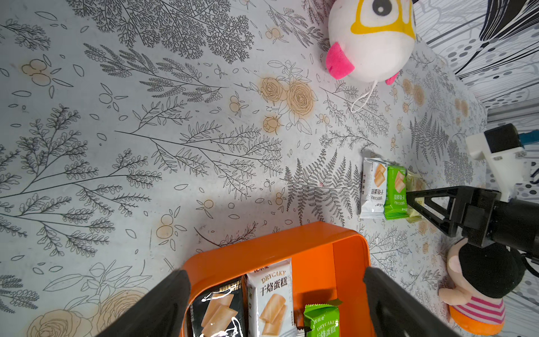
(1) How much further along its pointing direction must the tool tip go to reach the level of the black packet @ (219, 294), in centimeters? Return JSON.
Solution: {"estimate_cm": 3.4}
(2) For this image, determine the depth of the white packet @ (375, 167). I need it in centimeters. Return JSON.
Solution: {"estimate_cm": 27.7}
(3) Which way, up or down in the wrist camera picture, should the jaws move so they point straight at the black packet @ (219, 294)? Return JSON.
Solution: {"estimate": "down"}
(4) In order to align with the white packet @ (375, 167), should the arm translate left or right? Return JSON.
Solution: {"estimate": "right"}
